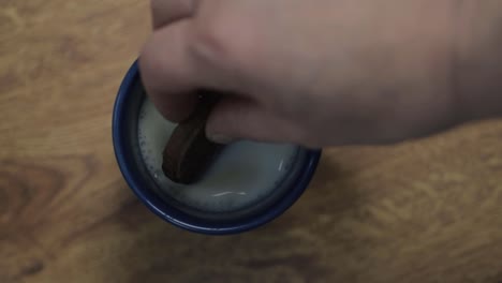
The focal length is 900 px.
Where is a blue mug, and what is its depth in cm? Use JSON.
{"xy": [171, 208], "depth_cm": 38.9}
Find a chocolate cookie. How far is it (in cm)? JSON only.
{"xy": [191, 145], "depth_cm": 38.0}
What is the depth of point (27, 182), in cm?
41.8
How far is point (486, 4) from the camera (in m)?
0.281
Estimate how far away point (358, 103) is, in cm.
29.4
